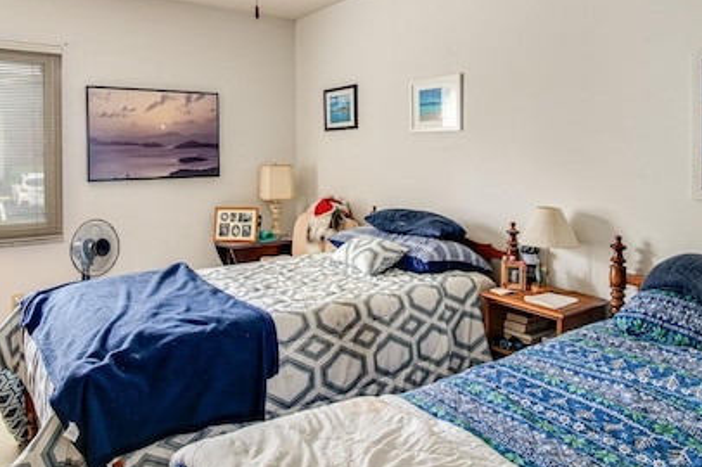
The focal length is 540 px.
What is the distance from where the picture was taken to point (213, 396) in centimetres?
196

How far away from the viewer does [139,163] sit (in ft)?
13.2

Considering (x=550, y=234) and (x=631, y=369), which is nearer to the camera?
(x=631, y=369)

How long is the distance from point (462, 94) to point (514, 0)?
24.4 inches

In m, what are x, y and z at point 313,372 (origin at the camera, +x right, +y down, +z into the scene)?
(-0.17, 0.58, 2.36)

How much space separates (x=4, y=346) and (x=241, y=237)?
2.10 meters

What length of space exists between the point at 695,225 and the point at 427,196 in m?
1.61

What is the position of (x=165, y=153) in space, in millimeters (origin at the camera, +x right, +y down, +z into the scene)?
(-1499, -648, 4158)

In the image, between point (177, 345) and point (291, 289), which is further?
point (291, 289)

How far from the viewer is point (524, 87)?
3095mm

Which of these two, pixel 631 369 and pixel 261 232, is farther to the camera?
pixel 261 232

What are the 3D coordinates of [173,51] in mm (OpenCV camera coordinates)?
(-1438, -1476, 4115)

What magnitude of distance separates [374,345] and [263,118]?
2.79 m

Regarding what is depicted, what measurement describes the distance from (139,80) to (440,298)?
111 inches

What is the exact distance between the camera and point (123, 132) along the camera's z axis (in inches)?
155

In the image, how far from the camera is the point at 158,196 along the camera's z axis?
13.7 feet

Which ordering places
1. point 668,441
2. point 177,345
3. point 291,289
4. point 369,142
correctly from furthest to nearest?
point 369,142, point 291,289, point 177,345, point 668,441

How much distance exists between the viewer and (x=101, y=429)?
1.68 metres

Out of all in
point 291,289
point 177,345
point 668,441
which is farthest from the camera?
point 291,289

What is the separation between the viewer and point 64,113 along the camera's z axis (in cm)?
368

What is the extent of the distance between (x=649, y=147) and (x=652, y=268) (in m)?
0.56

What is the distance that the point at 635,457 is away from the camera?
1407mm

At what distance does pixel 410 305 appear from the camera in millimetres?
2770
